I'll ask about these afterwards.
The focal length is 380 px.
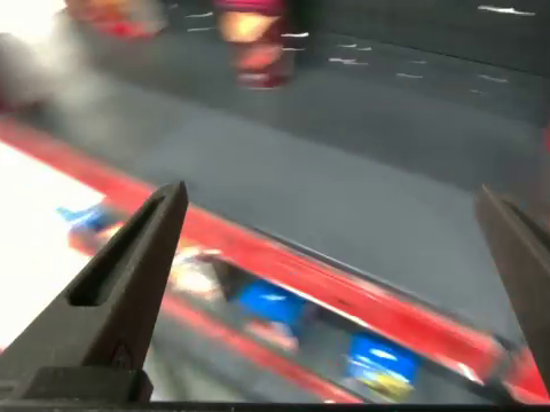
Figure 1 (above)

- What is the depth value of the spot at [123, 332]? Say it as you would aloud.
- eight centimetres
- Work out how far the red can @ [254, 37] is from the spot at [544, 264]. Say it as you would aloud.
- forty-five centimetres
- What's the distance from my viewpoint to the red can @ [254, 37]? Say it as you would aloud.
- forty-seven centimetres
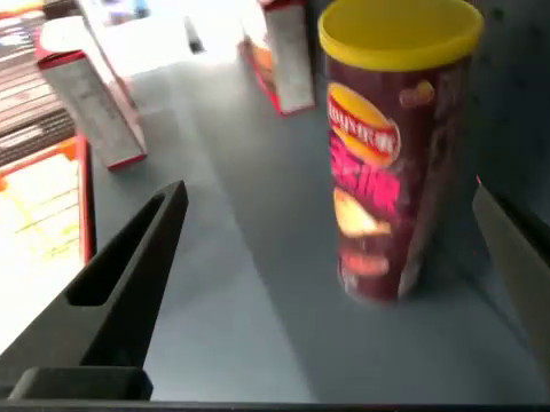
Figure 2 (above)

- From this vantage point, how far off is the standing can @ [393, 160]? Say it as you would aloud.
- nineteen centimetres
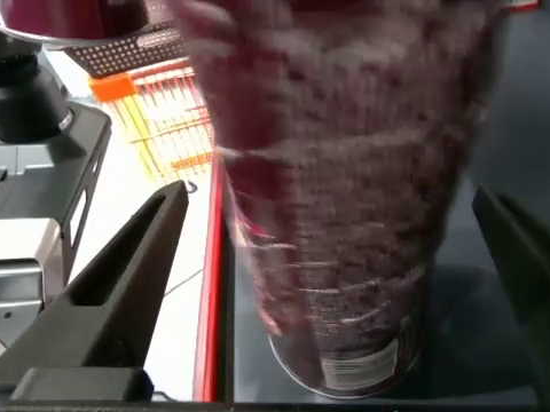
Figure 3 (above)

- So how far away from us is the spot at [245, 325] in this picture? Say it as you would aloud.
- eighteen centimetres
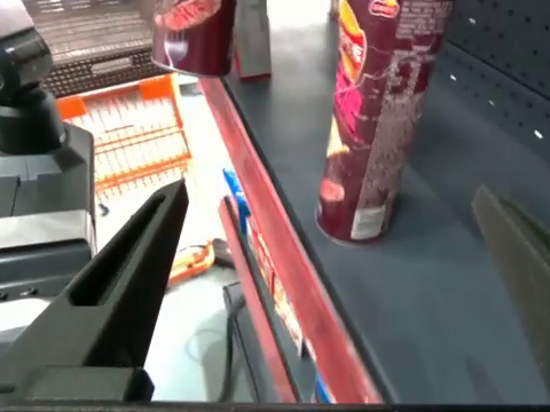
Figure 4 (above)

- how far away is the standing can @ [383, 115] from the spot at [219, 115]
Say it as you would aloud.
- twenty-eight centimetres
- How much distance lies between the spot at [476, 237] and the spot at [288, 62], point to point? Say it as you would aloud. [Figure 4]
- thirty-nine centimetres
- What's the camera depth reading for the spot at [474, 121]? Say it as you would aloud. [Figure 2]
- twenty-five centimetres
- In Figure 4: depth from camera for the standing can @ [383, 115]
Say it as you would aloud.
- twenty-four centimetres
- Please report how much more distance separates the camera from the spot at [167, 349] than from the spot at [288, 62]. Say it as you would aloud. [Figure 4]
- seventy-three centimetres
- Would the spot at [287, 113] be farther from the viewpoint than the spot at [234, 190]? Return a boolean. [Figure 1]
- true
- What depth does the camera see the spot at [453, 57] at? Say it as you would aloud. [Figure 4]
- forty-nine centimetres
